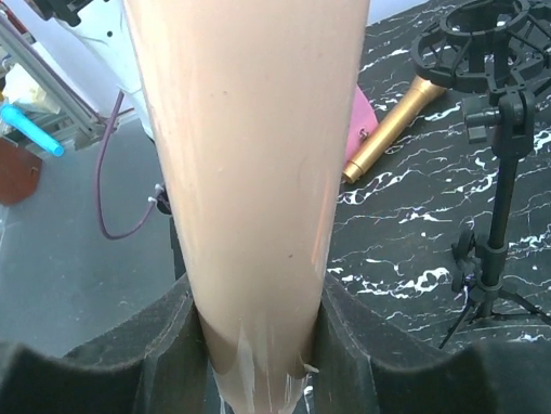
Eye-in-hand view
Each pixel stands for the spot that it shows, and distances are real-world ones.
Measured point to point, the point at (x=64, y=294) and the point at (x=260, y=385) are 67.3 centimeters apart.
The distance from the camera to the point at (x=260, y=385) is 11.5 centimeters.
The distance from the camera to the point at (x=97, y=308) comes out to 64.5 centimeters.
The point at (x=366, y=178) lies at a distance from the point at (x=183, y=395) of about 56.6 centimeters.
